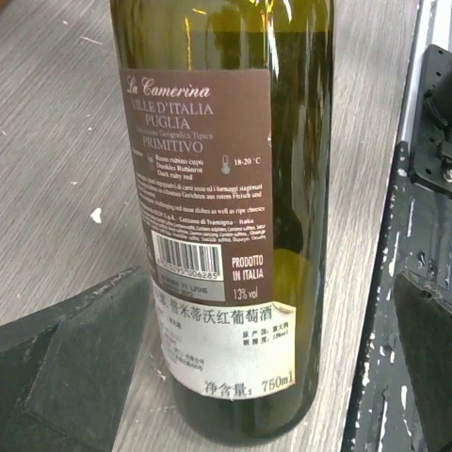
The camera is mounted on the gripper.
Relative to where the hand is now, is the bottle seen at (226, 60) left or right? Left
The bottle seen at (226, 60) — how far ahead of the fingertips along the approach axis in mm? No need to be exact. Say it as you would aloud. Twenty-nine millimetres
